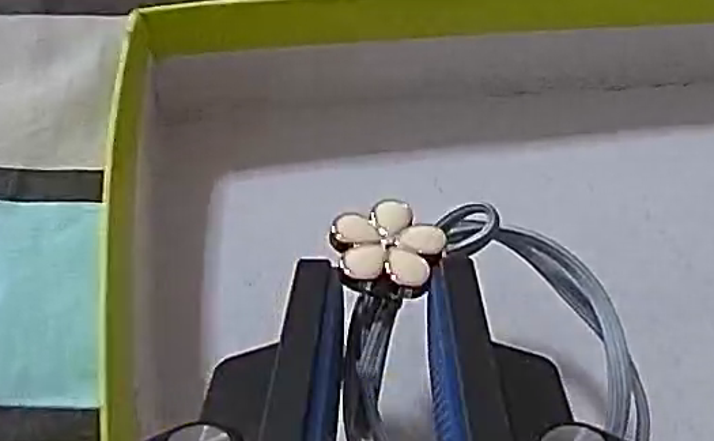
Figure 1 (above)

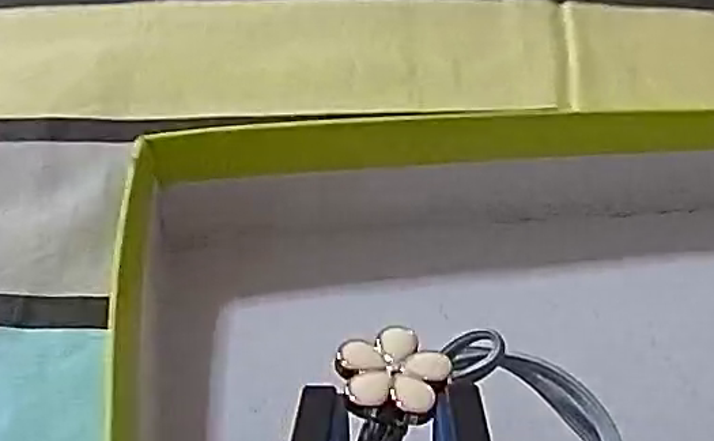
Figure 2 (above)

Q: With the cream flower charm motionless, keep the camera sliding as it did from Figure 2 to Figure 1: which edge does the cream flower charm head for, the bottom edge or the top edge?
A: the top edge
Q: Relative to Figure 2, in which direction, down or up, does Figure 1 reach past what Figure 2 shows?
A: down
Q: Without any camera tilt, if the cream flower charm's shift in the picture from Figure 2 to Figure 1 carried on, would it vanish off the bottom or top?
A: top
